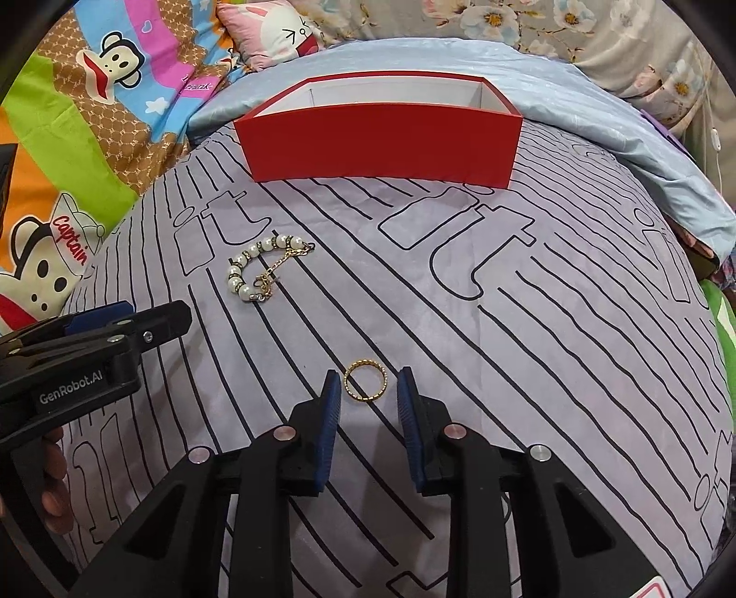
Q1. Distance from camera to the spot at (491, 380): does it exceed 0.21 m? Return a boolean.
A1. false

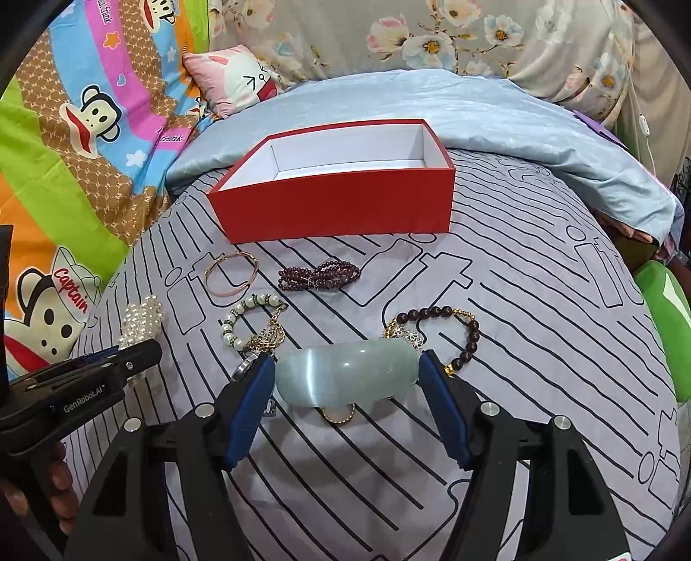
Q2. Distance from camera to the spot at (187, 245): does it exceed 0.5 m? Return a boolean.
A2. false

